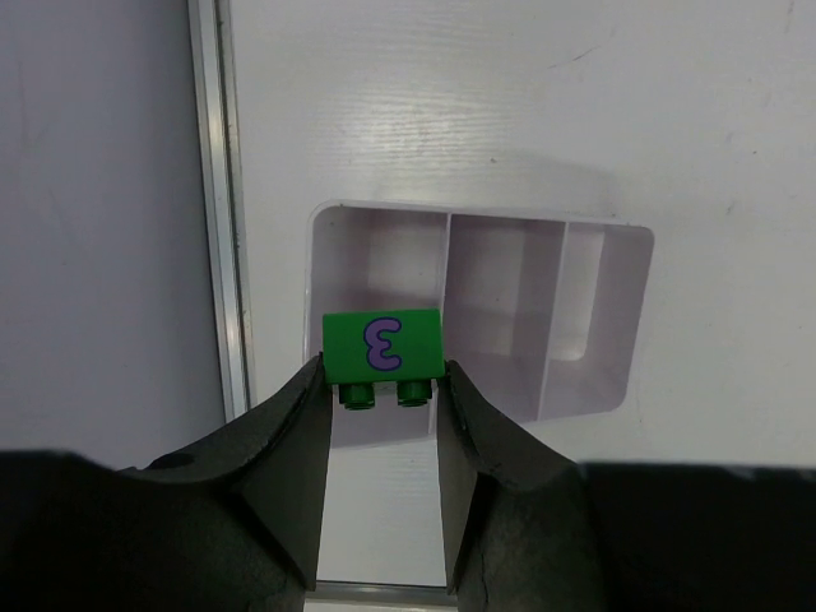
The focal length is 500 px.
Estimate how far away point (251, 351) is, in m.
0.339
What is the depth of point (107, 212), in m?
0.243
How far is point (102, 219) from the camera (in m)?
0.239
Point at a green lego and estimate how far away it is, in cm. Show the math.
Pixel: (384, 344)
Opposite edges: (325, 361), (443, 356)
Size in pixels = sqrt((443 - 325)**2 + (361 - 356)**2) = 118 px
Actual size ~ 3.1 cm
Depth = focal length * actual size / size in pixels = 500 * 3.1 / 118 = 13.1 cm
